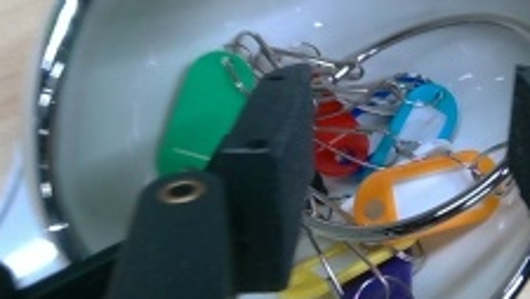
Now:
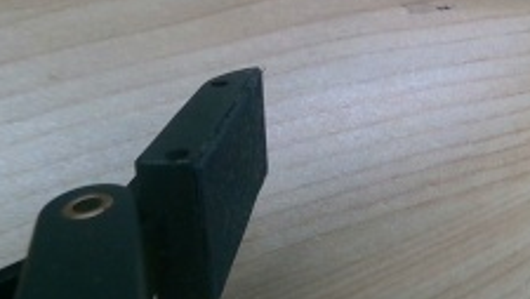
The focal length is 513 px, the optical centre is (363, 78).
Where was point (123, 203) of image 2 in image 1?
on the gripper
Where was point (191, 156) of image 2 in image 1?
on the gripper
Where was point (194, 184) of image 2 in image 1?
on the gripper
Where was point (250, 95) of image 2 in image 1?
on the gripper
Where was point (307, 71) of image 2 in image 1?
out of view
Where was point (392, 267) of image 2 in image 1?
out of view
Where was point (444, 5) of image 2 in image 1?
out of view
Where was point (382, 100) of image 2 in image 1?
out of view
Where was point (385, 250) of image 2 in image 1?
out of view
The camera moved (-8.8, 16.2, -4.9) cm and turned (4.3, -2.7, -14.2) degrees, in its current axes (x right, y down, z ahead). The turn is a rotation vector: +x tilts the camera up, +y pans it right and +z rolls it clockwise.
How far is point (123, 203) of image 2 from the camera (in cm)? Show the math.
Same point in image 1: it moves with the camera, so can't triangulate
Estimated depth ≈ 6.5 cm
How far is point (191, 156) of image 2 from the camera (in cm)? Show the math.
Same point in image 1: it moves with the camera, so can't triangulate
Estimated depth ≈ 6.8 cm
